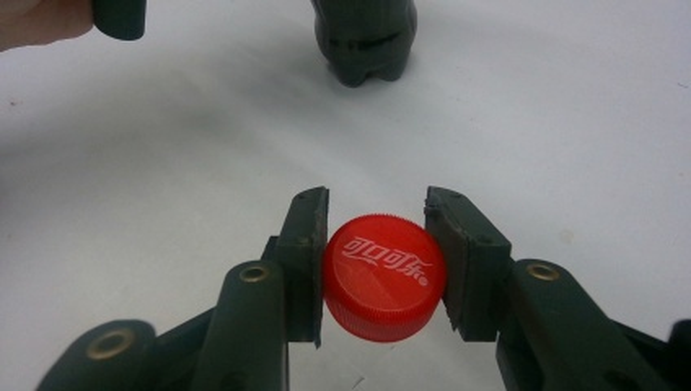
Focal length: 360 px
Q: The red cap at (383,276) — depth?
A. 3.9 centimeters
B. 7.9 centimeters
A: B
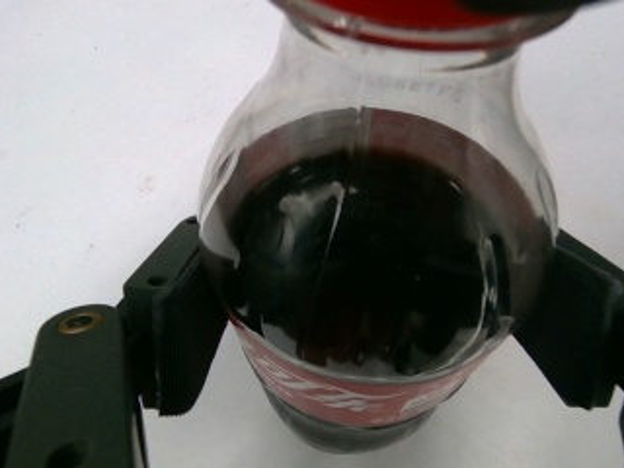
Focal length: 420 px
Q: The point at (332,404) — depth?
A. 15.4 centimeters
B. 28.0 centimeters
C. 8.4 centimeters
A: C
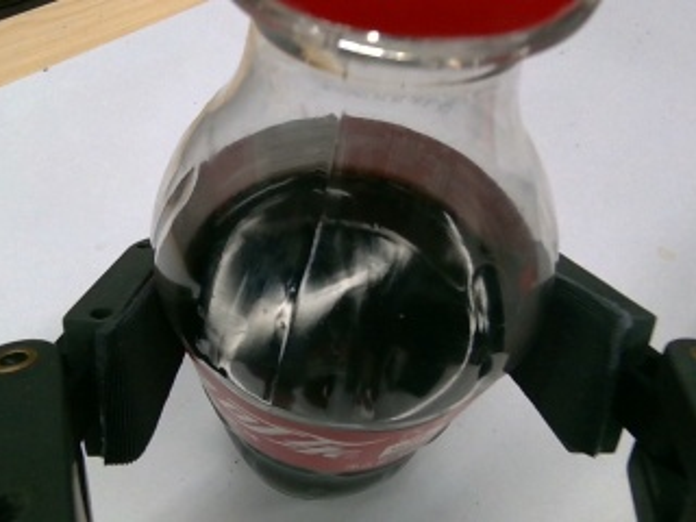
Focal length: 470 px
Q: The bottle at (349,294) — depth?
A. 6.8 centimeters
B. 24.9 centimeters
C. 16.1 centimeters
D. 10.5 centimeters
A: A
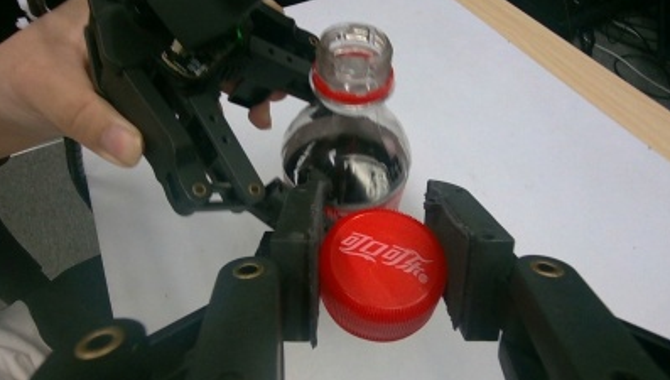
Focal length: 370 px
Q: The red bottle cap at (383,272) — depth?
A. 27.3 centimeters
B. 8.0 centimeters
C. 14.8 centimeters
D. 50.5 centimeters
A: B
